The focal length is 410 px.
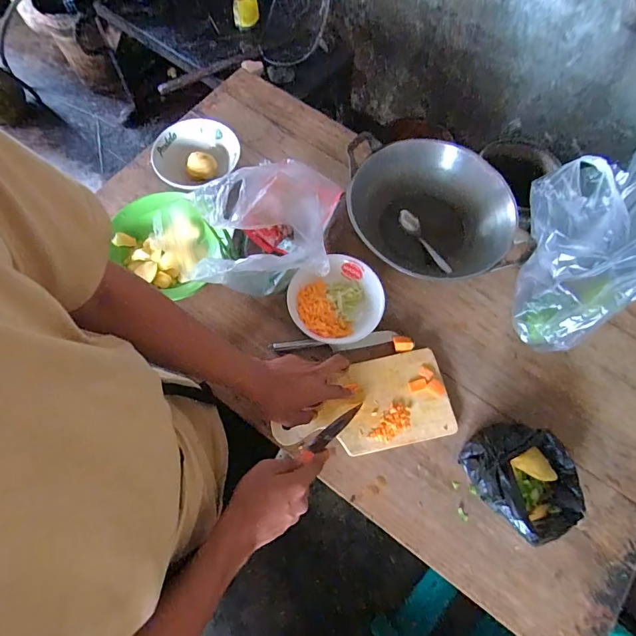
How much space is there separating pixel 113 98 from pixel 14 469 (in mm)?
2370

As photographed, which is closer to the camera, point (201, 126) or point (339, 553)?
point (201, 126)

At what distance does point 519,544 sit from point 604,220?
0.498 metres

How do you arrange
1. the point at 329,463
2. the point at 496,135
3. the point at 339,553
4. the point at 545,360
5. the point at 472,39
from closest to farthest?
the point at 329,463 < the point at 545,360 < the point at 339,553 < the point at 472,39 < the point at 496,135

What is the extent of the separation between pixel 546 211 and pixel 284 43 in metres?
1.225

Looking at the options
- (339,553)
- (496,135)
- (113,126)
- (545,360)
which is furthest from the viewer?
(113,126)

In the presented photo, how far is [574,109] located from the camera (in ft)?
4.555

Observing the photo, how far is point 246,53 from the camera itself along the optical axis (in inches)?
54.51

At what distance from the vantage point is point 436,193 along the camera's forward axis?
755 mm

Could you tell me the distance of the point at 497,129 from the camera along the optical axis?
158.0cm

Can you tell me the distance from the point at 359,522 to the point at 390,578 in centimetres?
17.1

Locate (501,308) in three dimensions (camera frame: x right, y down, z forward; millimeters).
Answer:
(331, -17, 733)

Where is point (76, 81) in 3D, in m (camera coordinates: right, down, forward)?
(-1.232, -1.205, 2.067)

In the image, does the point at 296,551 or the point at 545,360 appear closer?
the point at 545,360

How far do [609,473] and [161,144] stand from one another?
38.22 inches

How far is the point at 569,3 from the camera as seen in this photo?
117.8 cm

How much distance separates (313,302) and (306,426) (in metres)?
0.201

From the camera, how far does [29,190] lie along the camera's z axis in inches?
10.73

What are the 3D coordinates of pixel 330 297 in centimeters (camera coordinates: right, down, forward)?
(2.2, -3.7, 71.4)

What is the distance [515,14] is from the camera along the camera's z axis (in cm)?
128.8

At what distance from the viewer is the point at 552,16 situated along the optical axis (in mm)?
1232

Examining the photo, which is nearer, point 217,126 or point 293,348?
point 293,348

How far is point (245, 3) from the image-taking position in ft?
4.563
